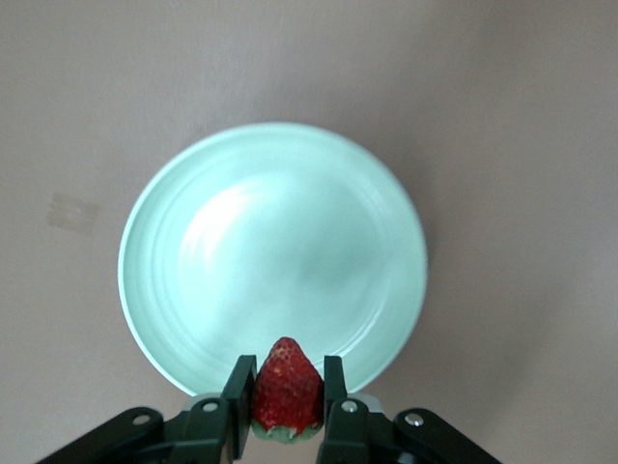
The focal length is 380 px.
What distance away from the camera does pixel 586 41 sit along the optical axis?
0.253 m

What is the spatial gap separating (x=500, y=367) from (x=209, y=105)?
11.62 inches

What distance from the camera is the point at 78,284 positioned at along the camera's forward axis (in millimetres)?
256

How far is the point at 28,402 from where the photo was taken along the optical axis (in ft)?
0.886

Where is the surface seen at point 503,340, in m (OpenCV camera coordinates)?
(0.152, 0.083, 0.294)

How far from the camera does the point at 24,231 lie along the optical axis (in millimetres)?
246

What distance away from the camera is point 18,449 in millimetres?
277

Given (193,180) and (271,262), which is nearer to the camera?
(193,180)

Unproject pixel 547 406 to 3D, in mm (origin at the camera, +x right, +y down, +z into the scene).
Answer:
(198, 143, 311)

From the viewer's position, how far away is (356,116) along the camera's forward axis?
0.820 ft

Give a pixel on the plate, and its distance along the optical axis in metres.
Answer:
(164, 289), 0.253 metres

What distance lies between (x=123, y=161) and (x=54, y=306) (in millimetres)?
113

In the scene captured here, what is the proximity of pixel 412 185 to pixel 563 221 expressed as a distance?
0.122 metres

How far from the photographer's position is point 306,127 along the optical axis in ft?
0.815

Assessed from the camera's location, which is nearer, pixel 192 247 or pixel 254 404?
pixel 254 404

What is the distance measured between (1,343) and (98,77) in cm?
19.5

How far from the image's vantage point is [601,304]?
295 mm

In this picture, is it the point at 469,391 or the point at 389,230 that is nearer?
the point at 389,230
